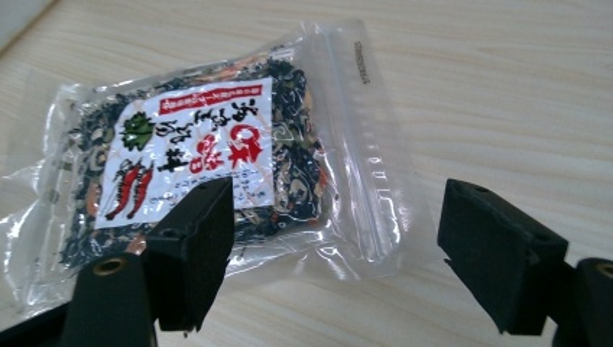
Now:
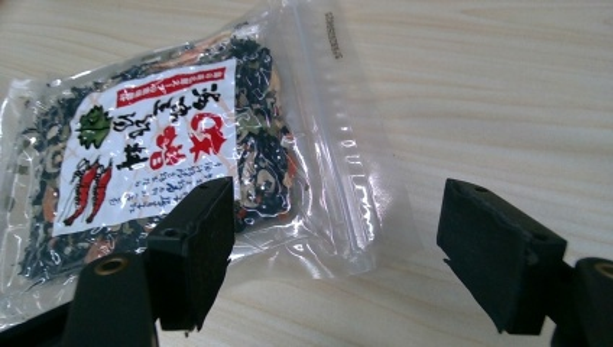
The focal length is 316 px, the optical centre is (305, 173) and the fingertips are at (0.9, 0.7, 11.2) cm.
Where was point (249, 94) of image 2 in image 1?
[284, 110]
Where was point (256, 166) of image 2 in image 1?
[290, 176]
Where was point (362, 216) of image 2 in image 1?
[386, 225]
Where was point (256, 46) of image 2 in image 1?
[291, 68]
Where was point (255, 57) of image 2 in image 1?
[290, 77]
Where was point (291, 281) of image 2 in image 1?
[319, 282]
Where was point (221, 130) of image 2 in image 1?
[258, 141]
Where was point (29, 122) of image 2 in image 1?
[74, 123]
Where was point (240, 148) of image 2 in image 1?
[275, 158]
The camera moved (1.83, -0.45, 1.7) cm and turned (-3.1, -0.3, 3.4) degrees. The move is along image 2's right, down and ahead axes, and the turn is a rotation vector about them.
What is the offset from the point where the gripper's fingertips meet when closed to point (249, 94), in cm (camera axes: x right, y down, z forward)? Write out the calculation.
Match in image 1: (284, 110)
Lens distortion: small
Without the rotation = (284, 110) rotated by (3.1, 0.3, -3.4) degrees = (281, 93)
Parallax in x = 281 - 249 = 32 px
Pixels from centre = 281 - 305 = -24 px
Depth = (focal length * move right - pixels from centre * move ahead) / parallax = (316 * 1.83 - (-24) * 1.7) / 32 = (578.28 - (-40.8)) / 32 = 619.08 / 32 = 19.3 cm
Right of the camera = (x - centre x) * depth / focal length = (249 - 305) * 19.3 / 316 = -3.4 cm
Down from the camera = (y - centre y) * depth / focal length = (94 - 173) * 19.3 / 316 = -4.8 cm
Offset = (right, down, depth) - fingertips = (-3.4, -4.8, 19.3) - (0.9, 0.7, 11.2) = (-4.3, -5.5, 8.1) cm
Between the fingers? no
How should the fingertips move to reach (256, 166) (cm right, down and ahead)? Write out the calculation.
Match in image 1: (290, 176)
Lens distortion: small
Without the rotation = (290, 176) rotated by (3.1, 0.3, -3.4) degrees = (291, 160)
Parallax in x = 291 - 256 = 35 px
Pixels from centre = 291 - 305 = -14 px
Depth = (focal length * move right - pixels from centre * move ahead) / parallax = (316 * 1.83 - (-14) * 1.7) / 35 = (578.28 - (-23.8)) / 35 = 602.08 / 35 = 17.2 cm
Right of the camera = (x - centre x) * depth / focal length = (256 - 305) * 17.2 / 316 = -2.7 cm
Down from the camera = (y - centre y) * depth / focal length = (166 - 173) * 17.2 / 316 = -0.4 cm
Offset = (right, down, depth) - fingertips = (-2.7, -0.4, 17.2) - (0.9, 0.7, 11.2) = (-3.6, -1.1, 6.0) cm
Between the fingers? no
